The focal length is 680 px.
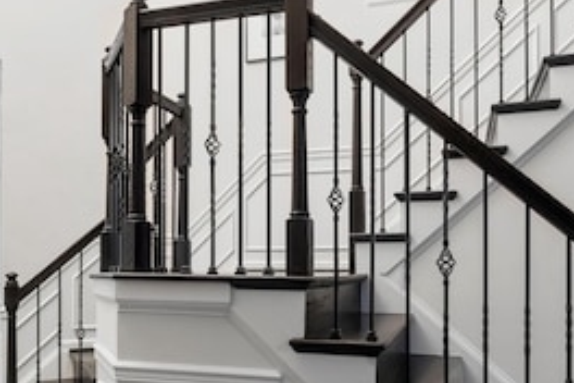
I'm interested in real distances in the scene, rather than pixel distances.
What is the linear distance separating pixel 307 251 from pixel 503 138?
139cm

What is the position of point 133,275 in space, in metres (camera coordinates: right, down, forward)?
(-0.53, 0.30, 2.35)

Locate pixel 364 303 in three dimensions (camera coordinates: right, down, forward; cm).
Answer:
(34, 51, 301)

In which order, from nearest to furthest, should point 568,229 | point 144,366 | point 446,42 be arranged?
1. point 568,229
2. point 144,366
3. point 446,42

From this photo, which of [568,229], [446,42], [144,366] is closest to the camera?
[568,229]

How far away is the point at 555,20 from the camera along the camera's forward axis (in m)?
4.05

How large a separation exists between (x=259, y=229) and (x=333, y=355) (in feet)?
8.37

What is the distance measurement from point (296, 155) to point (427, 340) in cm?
131

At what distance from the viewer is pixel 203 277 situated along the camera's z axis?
2244 millimetres

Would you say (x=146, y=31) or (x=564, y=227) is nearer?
(x=564, y=227)

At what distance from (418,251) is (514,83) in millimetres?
1461

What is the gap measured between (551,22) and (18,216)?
12.2ft

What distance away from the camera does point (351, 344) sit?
2.07 meters

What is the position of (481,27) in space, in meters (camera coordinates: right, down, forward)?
(1.18, -0.97, 4.29)

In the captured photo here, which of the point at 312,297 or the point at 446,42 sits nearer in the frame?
the point at 312,297

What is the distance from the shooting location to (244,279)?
220 centimetres

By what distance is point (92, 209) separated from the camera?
5137 millimetres

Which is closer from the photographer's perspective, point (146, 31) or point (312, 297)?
point (312, 297)

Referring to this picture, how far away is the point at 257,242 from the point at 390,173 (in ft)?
3.35

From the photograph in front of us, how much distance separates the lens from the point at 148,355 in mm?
2337

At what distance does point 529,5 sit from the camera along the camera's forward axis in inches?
162

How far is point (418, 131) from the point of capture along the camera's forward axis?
426 centimetres

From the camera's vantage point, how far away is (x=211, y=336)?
226 centimetres
